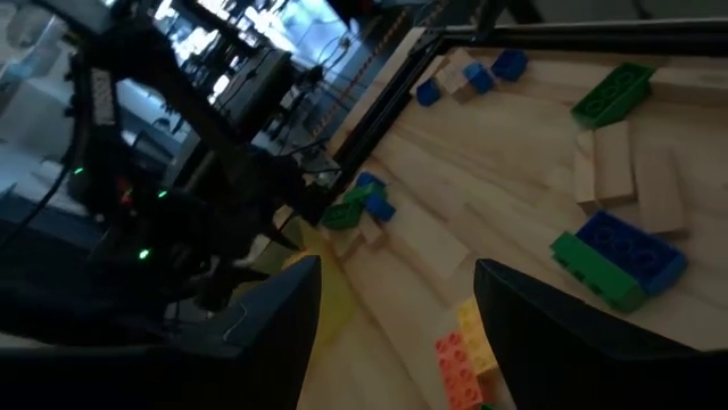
(1) which direction should the robot hand go, and how much, to face the square four-stud blue block at [476, 74] straight on
I need it in centimetres.
Solution: 13.2 to the right, 4.8 up
(2) How much must you move, and which ways, to put your fingers on the orange block at [458, 391] in centimetres?
Solution: 6.5 to the right, 19.4 down, 13.5 forward
(3) whats the distance to the small blue block at [645, 256] from the gripper fingers
I need it in centimetres.
Solution: 22.9
(4) In camera terms, does the TCP go up or down to point at the yellow block at [481, 354]?
Solution: down
(5) how much do we shift the wrist sideways to center the fingers on the yellow block at [481, 354]
I need it in centimetres.
Solution: 8.4 to the right
(6) tcp to the square four-stud blue block at [476, 74] along the approach axis, how far
I need it in centimetres.
Solution: 42.1
